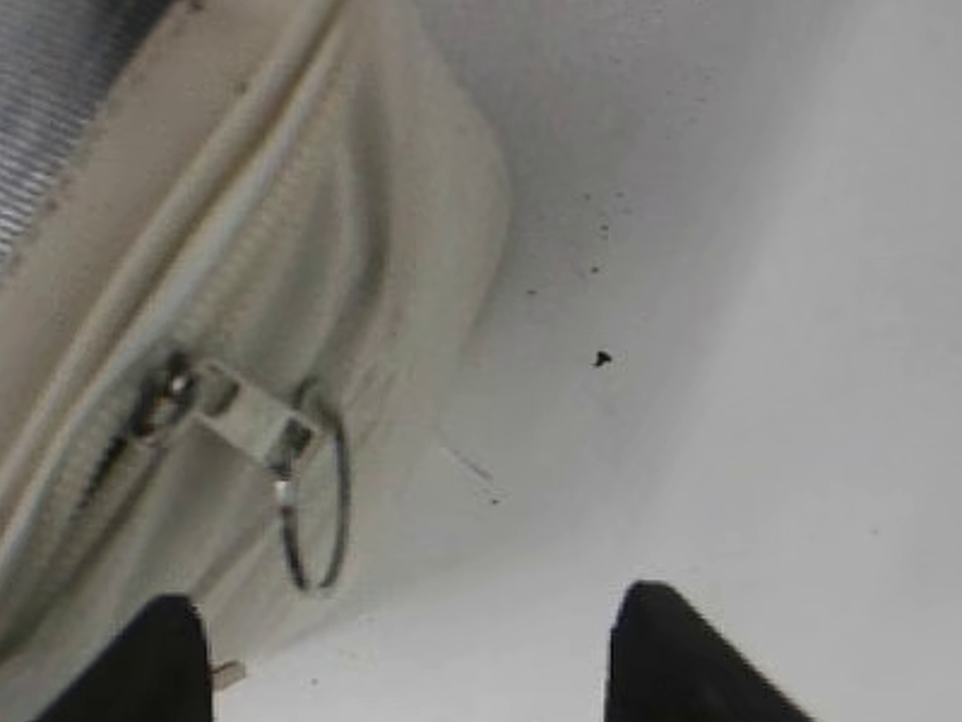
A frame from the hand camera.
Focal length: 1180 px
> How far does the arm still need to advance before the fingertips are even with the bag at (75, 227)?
Roughly 2.6 cm.
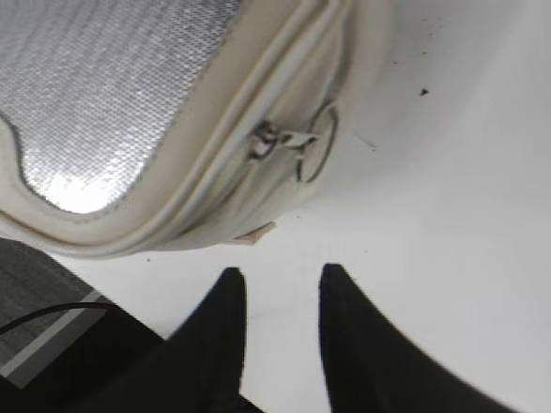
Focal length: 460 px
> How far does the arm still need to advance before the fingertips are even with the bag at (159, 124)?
Roughly 2.2 cm.
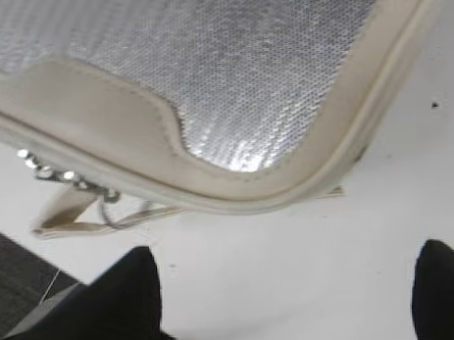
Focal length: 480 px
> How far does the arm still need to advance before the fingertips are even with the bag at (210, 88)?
Roughly 5.5 cm.
